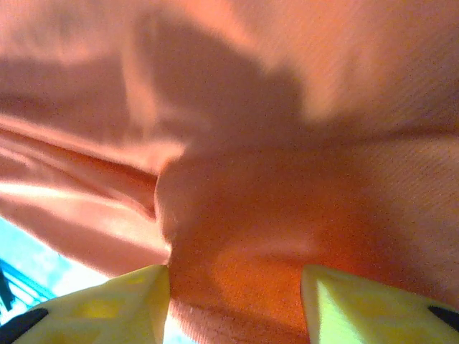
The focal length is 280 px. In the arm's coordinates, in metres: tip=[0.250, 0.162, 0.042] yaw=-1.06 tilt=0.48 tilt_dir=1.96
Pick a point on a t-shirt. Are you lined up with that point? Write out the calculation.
T-shirt: pixel (286, 143)
Spot straight below the gripper: (243, 266)
Offset right in the image ≈ 0.008 m
Offset up in the image ≈ 0.041 m
Image right, in the arm's axes = (cos(yaw), sin(yaw)) = (cos(-1.06), sin(-1.06)) = (0.489, -0.872)
Image up, in the arm's axes = (-sin(yaw), cos(yaw)) = (0.872, 0.489)
Move = offset right · image right + offset up · image up = 0.008 · (0.489, -0.872) + 0.041 · (0.872, 0.489) = (0.040, 0.013) m
Target = tip + move = (0.250, 0.162) + (0.040, 0.013) = (0.290, 0.175) m
Length of the move = √(0.040² + 0.013²) = 0.042 m
Lined up (within 0.02 m)? 0.042 ≥ 0.02, so no
